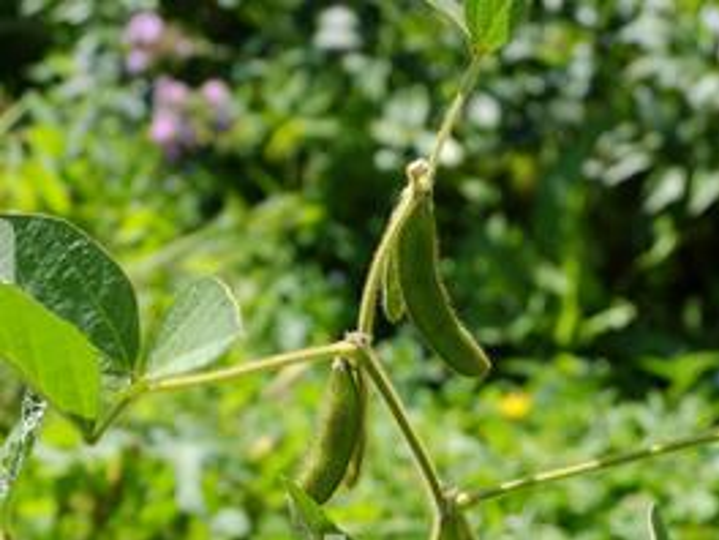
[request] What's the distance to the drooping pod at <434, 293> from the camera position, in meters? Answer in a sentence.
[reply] The drooping pod at <434, 293> has a depth from the camera of 0.841 m.
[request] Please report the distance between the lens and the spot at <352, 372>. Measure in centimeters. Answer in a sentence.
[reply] Looking through the camera, the spot at <352, 372> is about 84.9 cm away.
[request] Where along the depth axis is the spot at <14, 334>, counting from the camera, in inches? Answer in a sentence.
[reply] The spot at <14, 334> sits 31.6 in from the camera.
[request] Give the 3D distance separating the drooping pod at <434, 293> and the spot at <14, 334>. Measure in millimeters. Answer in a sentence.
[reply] distance from the drooping pod at <434, 293> to the spot at <14, 334> is roughly 120 mm
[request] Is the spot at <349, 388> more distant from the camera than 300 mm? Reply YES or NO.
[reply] YES.
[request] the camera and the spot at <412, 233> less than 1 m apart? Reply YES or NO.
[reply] YES.
